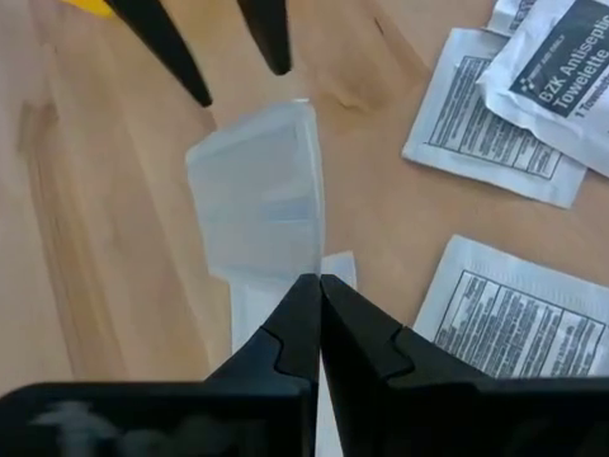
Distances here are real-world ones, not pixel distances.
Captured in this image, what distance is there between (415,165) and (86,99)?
0.190 meters

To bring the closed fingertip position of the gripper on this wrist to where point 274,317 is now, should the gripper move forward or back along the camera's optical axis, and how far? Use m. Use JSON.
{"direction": "back", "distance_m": 0.030}

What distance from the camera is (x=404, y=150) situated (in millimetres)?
154

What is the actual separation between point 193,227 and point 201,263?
0.056 ft

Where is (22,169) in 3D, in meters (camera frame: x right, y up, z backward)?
(-0.172, 0.036, -0.244)

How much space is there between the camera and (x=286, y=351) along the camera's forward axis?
67 mm

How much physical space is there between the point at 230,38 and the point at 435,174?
4.71 inches

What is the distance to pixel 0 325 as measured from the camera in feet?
0.736

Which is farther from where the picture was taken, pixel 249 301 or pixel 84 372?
pixel 84 372

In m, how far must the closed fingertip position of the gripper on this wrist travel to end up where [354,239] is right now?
0.050

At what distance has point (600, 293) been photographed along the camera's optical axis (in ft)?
0.403

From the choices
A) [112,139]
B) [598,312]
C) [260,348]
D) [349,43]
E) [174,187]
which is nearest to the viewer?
[260,348]

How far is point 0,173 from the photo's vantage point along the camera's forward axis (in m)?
0.252

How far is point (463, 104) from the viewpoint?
0.482 feet

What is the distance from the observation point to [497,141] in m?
0.141

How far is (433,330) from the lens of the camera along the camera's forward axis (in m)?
0.138

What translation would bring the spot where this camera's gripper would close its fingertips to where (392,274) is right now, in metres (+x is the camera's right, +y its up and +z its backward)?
(0.025, 0.002, -0.038)

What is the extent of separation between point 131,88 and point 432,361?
21.3 centimetres

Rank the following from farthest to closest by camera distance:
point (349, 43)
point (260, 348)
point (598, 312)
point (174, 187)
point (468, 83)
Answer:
1. point (174, 187)
2. point (349, 43)
3. point (468, 83)
4. point (598, 312)
5. point (260, 348)

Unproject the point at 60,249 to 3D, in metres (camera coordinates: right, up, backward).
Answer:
(-0.131, -0.011, -0.217)

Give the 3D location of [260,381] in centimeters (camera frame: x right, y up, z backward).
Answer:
(-0.6, -2.1, -5.8)

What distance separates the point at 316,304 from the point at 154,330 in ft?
0.400

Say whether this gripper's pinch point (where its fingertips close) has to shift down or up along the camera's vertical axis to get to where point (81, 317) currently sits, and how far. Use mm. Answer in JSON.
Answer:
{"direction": "down", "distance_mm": 26}

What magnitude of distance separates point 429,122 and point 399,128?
11 millimetres

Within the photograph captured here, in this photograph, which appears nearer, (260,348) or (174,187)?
(260,348)

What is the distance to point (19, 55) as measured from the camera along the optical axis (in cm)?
26.9

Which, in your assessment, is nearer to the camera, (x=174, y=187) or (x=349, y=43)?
(x=349, y=43)
